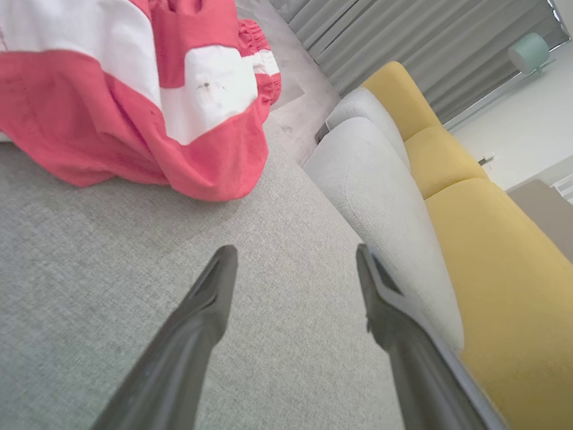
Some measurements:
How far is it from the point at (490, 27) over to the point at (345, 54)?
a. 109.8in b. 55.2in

b. 55.2in

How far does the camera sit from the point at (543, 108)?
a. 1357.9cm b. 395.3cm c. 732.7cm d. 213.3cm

d. 213.3cm

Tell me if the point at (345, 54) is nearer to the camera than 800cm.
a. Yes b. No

a. Yes

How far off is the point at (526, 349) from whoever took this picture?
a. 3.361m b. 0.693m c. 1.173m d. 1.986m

b. 0.693m

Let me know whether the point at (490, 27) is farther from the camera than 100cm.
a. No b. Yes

b. Yes

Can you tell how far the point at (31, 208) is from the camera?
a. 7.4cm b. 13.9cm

b. 13.9cm

